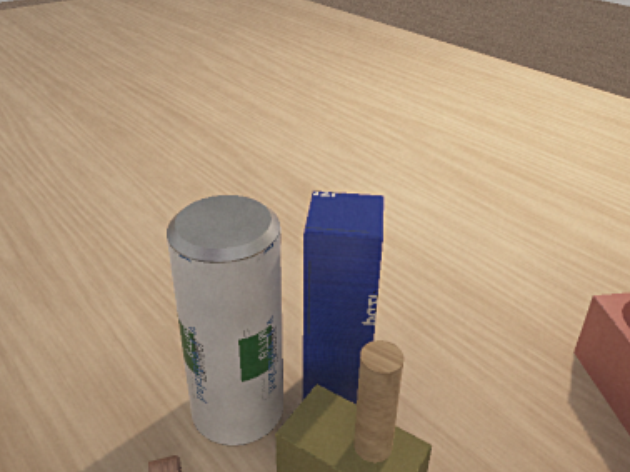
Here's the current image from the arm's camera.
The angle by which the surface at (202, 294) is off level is 90 degrees.
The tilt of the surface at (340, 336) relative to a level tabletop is 90 degrees.
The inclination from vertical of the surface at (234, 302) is 0 degrees.
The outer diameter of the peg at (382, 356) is 0.7 inches.
